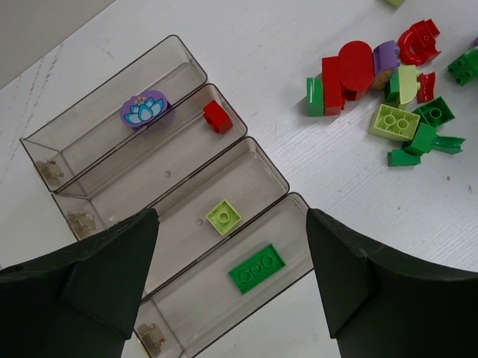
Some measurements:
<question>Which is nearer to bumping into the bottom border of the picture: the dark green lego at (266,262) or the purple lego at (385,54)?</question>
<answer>The dark green lego</answer>
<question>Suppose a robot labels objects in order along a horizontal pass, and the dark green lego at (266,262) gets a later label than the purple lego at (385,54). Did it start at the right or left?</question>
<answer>Right</answer>
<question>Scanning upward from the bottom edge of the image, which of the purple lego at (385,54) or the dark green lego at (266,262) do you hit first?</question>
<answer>The dark green lego</answer>
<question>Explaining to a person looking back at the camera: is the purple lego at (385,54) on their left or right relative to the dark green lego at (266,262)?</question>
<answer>Left</answer>
